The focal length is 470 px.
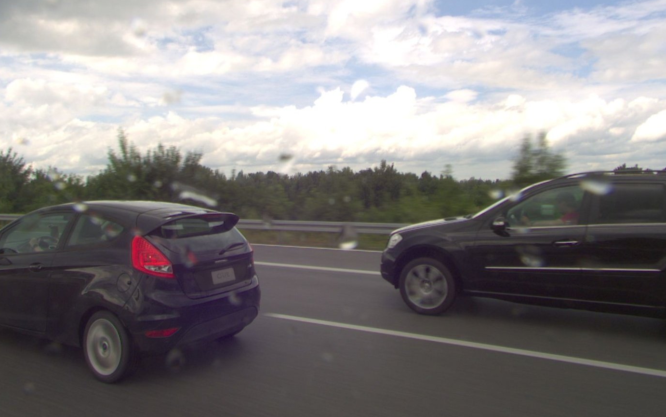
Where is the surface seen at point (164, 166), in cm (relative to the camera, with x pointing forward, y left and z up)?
(2694, 994, 238)

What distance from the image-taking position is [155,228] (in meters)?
3.65

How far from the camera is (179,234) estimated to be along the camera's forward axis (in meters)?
4.06

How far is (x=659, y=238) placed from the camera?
5.19 m

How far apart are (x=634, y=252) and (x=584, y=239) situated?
1.56ft

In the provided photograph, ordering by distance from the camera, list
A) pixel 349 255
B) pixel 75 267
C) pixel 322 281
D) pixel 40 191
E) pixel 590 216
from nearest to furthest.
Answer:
pixel 75 267 < pixel 590 216 < pixel 322 281 < pixel 349 255 < pixel 40 191

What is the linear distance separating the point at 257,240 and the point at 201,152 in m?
26.0

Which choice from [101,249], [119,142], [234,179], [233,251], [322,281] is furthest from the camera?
[234,179]

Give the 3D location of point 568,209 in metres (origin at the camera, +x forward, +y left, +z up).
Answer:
(5.65, -2.64, -0.01)

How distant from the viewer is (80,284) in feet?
12.6

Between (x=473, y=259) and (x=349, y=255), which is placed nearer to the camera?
(x=473, y=259)

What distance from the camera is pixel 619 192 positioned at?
555 cm

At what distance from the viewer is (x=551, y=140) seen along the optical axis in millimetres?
18105

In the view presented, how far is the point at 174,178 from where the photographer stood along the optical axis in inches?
1015

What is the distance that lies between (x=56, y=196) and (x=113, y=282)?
1231 inches

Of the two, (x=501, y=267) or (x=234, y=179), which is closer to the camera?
(x=501, y=267)

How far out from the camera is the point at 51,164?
120 feet

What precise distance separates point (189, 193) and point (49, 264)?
2319 cm

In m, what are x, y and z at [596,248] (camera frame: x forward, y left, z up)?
(5.46, -2.83, -0.41)

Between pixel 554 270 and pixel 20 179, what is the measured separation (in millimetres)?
41473

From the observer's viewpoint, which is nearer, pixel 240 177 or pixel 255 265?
pixel 255 265

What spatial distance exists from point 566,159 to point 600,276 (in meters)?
15.2

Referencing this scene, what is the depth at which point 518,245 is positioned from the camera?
19.1 feet
